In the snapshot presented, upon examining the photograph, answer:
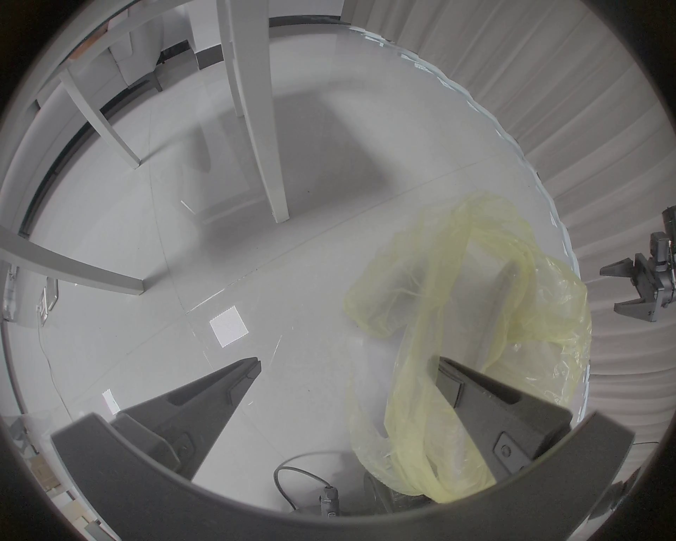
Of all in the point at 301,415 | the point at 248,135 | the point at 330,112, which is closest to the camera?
the point at 301,415

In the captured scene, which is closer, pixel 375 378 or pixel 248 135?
pixel 375 378

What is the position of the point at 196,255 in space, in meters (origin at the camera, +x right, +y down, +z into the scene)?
(-0.263, -0.030, 0.289)

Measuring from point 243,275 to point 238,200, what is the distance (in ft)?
0.51

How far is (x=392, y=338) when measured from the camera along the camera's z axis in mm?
320

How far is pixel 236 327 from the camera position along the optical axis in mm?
279

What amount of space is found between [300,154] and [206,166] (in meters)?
0.22

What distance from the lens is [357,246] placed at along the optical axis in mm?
344

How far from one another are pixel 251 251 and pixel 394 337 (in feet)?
1.00

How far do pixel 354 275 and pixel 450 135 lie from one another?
0.65 meters

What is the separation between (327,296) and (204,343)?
0.24m

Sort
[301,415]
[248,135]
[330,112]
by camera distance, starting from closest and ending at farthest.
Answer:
[301,415] → [248,135] → [330,112]

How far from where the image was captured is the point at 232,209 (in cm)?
31.7

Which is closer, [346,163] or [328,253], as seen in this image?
[328,253]

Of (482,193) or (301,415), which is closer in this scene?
(301,415)

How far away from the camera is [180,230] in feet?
0.95

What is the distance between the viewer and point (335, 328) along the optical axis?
308 mm

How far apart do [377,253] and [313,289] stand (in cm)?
14.0

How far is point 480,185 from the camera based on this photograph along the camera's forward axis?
0.46 m

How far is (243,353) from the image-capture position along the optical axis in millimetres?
273

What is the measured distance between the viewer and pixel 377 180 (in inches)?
15.15

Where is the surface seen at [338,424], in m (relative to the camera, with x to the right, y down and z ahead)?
(0.001, 0.277, 0.272)

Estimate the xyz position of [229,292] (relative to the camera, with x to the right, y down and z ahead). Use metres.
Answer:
(-0.188, 0.035, 0.288)
